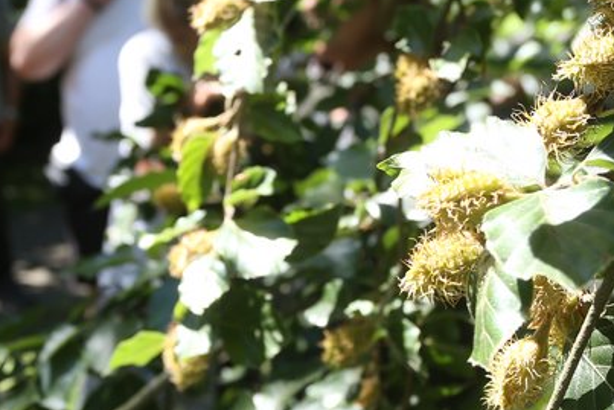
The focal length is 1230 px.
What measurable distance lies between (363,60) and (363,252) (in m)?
1.15

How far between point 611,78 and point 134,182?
84 centimetres

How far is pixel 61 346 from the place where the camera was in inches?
64.5

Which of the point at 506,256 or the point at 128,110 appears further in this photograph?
the point at 128,110

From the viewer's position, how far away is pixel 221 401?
1.66 m

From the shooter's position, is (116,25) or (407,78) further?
(116,25)

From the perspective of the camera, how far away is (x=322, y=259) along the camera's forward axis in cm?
136

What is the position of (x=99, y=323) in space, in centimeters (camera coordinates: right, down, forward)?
(-28, 16, 167)

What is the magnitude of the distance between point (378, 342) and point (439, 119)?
263mm

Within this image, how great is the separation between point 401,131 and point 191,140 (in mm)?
289

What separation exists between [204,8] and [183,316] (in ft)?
1.04

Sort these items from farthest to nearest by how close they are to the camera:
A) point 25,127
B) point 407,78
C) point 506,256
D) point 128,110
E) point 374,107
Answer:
point 25,127, point 128,110, point 374,107, point 407,78, point 506,256

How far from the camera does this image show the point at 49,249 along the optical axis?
875 cm

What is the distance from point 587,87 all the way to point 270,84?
0.46m

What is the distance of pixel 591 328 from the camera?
77 cm

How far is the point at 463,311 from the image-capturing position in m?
1.44

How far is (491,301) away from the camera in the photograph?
77 cm

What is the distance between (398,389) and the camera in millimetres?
1529

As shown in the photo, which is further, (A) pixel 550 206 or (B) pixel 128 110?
(B) pixel 128 110

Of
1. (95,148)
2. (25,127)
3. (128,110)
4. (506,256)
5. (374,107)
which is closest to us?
(506,256)

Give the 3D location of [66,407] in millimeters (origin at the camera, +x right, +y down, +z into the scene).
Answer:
(-310, 261, 1564)

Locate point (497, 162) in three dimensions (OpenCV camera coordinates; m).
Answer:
(0.12, -0.03, 0.76)

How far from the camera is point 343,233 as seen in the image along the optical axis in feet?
4.62
